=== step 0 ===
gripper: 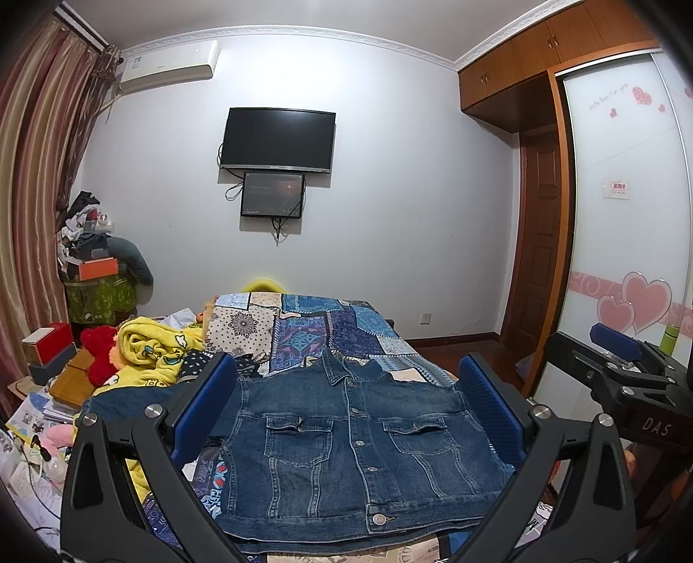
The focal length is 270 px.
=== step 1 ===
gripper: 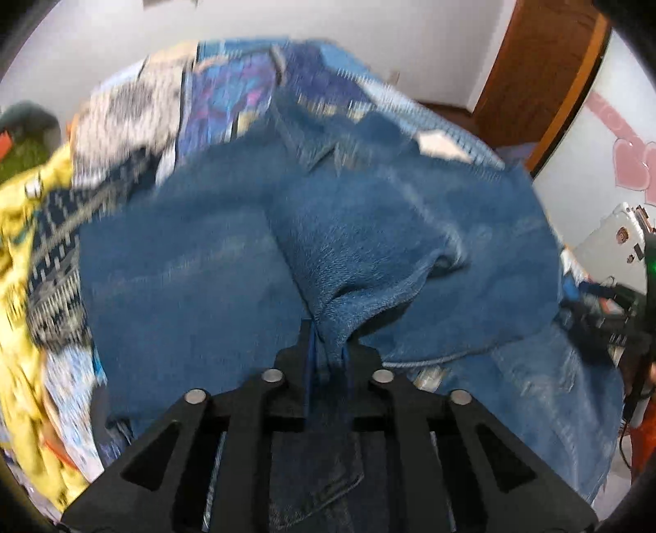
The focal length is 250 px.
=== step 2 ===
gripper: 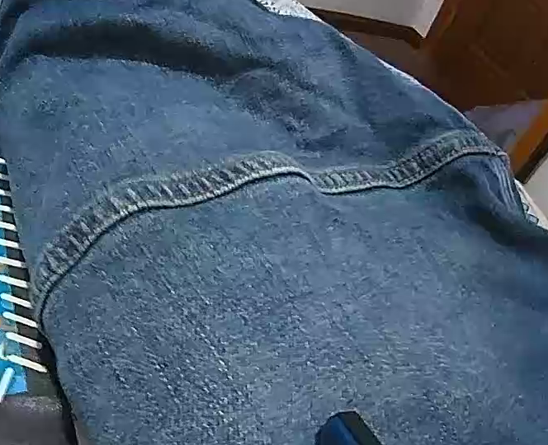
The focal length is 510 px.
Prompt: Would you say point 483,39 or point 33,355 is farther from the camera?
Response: point 483,39

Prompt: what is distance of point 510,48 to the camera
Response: 179.6 centimetres

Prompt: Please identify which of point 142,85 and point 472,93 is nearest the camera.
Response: point 142,85

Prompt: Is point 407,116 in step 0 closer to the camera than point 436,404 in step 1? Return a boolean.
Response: false

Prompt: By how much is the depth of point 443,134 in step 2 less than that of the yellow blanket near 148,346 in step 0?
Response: 32.2 centimetres

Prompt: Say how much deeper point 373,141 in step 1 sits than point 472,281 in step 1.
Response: 8.6 centimetres

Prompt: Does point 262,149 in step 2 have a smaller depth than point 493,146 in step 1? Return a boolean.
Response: true

